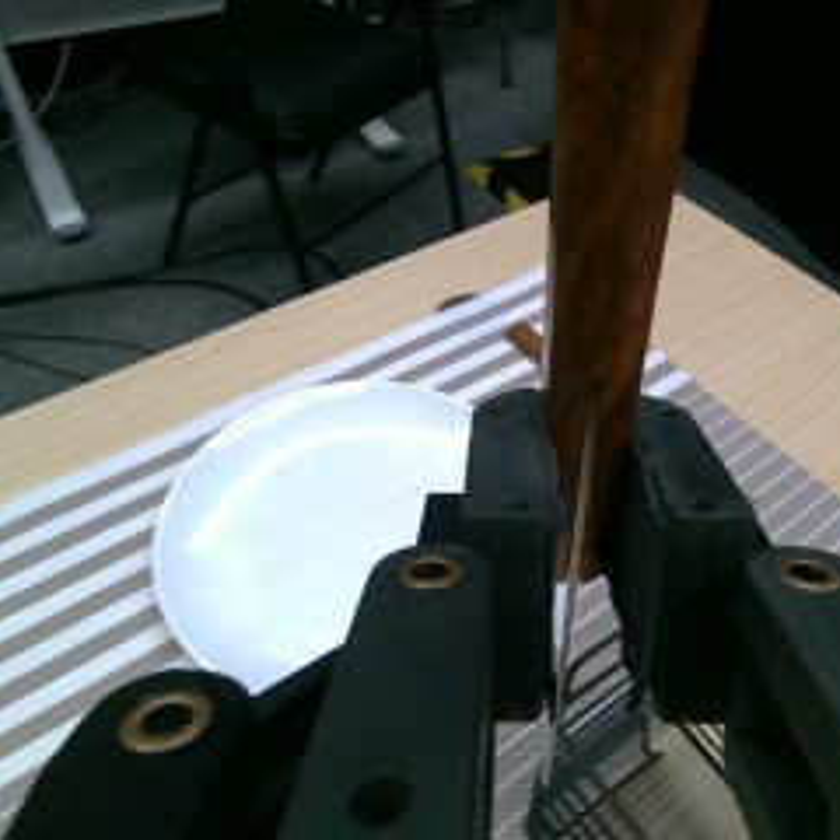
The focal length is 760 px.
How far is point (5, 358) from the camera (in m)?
1.335
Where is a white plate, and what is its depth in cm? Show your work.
Location: (299, 491)
Edges: (188, 649), (396, 385)
Apparent size = √((396 - 188)² + (649 - 385)²) = 336 px
Actual size ≈ 18.4 cm
Depth = focal length × actual size / apparent size = 760 × 18.4 / 336 = 41.6 cm
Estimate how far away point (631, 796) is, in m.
0.327
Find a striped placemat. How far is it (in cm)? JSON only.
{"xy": [12, 600], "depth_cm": 37.0}
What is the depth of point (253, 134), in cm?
114.6
